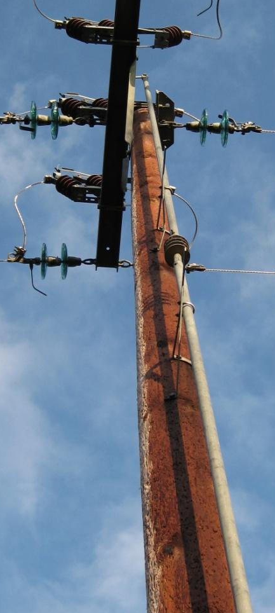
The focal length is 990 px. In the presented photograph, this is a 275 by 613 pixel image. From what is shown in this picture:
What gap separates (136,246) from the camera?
6399mm

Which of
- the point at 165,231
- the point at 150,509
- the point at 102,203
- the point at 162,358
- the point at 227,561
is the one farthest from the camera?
the point at 102,203

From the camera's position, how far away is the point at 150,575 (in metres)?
3.94

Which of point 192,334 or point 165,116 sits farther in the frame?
point 165,116

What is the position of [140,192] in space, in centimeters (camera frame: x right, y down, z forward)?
(2, -82, 717)

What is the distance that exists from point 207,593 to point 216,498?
33cm

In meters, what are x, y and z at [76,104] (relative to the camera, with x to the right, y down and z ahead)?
(-0.56, -1.85, 8.99)

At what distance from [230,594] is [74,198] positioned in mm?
5882

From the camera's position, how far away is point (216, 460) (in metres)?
3.80

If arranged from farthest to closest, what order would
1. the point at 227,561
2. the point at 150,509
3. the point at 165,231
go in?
the point at 165,231 → the point at 150,509 → the point at 227,561

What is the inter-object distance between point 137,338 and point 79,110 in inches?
158

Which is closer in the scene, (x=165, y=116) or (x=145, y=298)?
(x=145, y=298)

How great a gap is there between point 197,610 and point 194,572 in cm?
18

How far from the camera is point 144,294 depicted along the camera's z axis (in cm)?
577

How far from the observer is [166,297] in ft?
18.4

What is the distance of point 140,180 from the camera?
7.35 m

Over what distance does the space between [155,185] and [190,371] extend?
8.25ft

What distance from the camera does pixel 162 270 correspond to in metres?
5.94

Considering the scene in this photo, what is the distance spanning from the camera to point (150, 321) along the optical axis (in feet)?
17.8

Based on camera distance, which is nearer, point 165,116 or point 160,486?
point 160,486

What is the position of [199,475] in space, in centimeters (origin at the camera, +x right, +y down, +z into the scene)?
(26, 71, 423)

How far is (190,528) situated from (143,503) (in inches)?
16.7

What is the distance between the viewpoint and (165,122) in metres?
9.21
